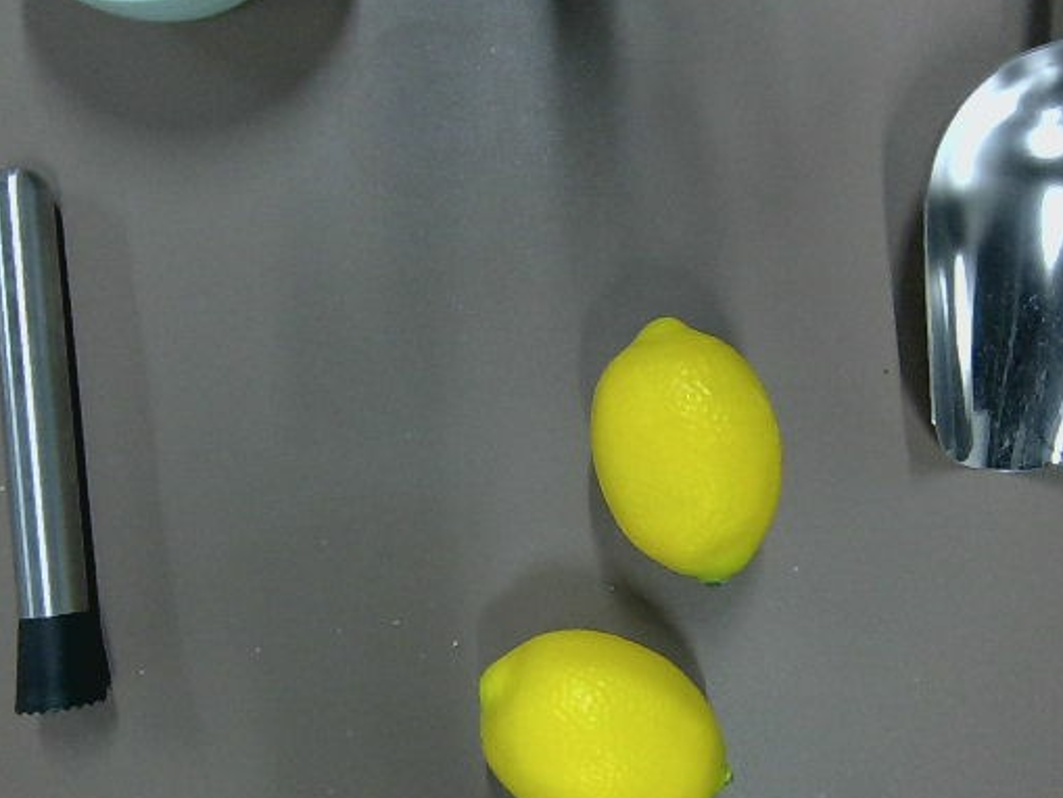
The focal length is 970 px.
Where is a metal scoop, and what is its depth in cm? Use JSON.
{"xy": [1047, 186], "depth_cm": 34.3}
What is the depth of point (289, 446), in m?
0.38
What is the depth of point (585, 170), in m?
0.38
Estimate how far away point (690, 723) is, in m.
0.32
